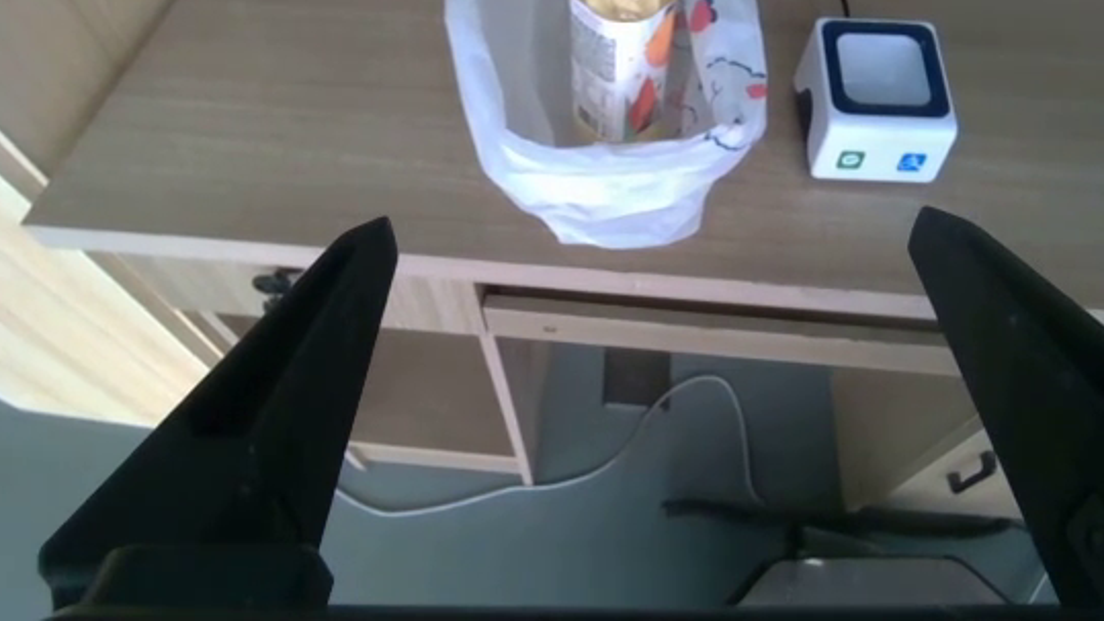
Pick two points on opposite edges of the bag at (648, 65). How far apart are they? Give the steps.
Real size ≈ 18.6 cm
Endpoints: (455, 65), (765, 65)
Size in pixels = 765 - 455 = 310 px
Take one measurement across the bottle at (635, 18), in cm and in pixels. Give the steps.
Real size ≈ 6.5 cm
Endpoints: (570, 18), (674, 18)
Size in pixels = 674 - 570 = 104 px
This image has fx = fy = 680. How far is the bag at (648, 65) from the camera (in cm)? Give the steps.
Depth = focal length · real size / size in pixels = 680 · 18.6 / 310 = 40.8 cm
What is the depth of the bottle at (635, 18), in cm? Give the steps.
Depth = focal length · real size / size in pixels = 680 · 6.5 / 104 = 42.5 cm
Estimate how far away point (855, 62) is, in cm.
47.6
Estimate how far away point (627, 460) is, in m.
1.058
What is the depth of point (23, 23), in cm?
47.8
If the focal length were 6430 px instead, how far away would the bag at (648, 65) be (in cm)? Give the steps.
Depth = focal length · real size / size in pixels = 6430 · 18.6 / 310 = 385.8 cm
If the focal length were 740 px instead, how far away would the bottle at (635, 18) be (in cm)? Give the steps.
Depth = focal length · real size / size in pixels = 740 · 6.5 / 104 = 46.2 cm
